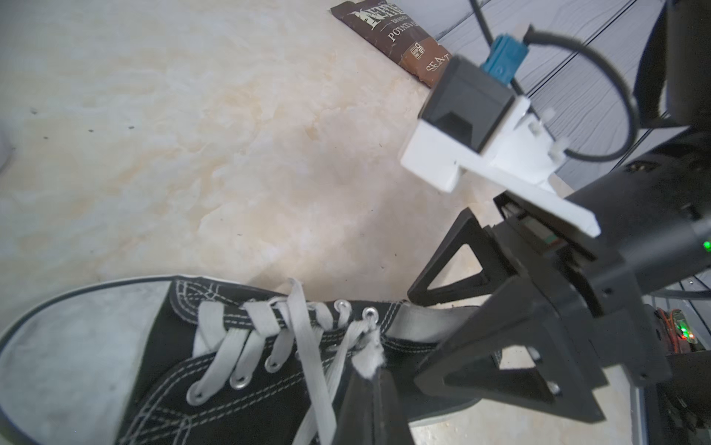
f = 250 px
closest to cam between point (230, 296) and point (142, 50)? point (230, 296)
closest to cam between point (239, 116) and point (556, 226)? point (556, 226)
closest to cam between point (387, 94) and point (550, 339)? point (550, 339)
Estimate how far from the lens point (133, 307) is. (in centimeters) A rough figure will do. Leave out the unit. 14
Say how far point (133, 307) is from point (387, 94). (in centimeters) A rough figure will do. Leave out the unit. 35
